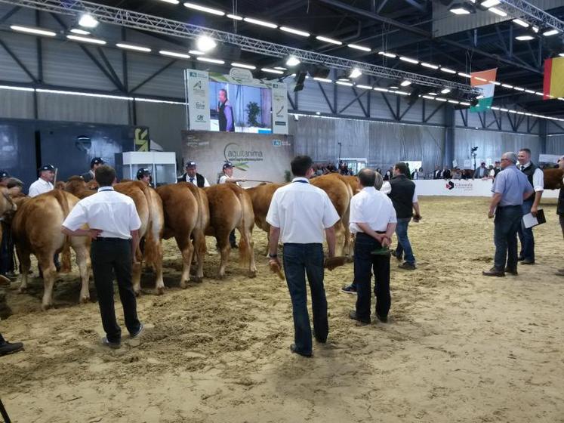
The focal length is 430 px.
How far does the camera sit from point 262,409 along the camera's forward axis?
9.68 feet

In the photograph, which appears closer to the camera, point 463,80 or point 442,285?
point 442,285

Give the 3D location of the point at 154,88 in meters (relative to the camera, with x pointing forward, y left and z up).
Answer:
(22.09, 6.54, 6.29)

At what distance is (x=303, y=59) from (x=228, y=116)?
418 centimetres

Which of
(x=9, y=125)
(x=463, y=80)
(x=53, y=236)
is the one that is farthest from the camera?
(x=463, y=80)

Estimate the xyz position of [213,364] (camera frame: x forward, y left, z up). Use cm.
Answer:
(371, 59, -131)

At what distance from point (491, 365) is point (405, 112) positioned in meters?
32.3

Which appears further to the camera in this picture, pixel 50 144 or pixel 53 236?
pixel 50 144

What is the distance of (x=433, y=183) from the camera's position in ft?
81.4

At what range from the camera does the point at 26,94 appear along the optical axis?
719 inches

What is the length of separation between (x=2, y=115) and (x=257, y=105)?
35.2 ft

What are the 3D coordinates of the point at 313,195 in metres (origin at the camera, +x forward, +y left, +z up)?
(3.83, -0.28, 0.14)

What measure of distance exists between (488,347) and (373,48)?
69.5ft

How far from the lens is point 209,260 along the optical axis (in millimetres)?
8289

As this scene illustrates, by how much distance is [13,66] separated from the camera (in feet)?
58.5

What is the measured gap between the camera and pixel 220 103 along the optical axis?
19047 mm

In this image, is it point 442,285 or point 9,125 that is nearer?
point 442,285

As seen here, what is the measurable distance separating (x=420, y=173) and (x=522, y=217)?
25.9 meters

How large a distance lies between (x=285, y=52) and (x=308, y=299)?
15.4m

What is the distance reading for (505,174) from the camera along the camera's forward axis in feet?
20.6

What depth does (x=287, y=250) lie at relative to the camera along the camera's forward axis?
12.6ft

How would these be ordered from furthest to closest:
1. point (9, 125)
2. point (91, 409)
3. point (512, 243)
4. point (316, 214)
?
1. point (9, 125)
2. point (512, 243)
3. point (316, 214)
4. point (91, 409)

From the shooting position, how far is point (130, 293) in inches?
167
